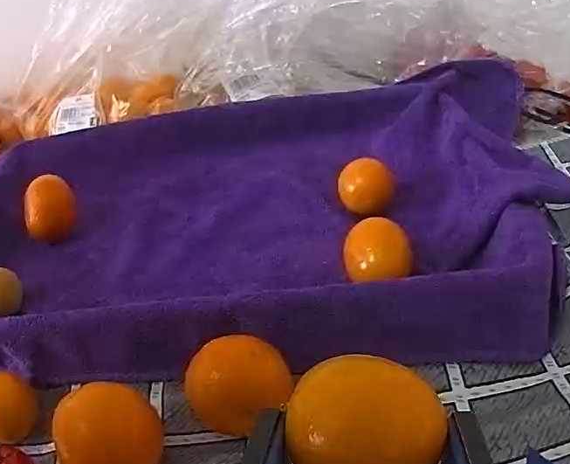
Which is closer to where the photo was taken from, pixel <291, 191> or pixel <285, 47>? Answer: pixel <291, 191>
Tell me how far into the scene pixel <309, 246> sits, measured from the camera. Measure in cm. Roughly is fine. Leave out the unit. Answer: 28
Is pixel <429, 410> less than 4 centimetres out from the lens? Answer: No.
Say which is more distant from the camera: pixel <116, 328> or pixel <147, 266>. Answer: pixel <147, 266>
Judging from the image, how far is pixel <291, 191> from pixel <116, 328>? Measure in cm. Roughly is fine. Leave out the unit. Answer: 14
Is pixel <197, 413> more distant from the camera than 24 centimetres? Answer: No.
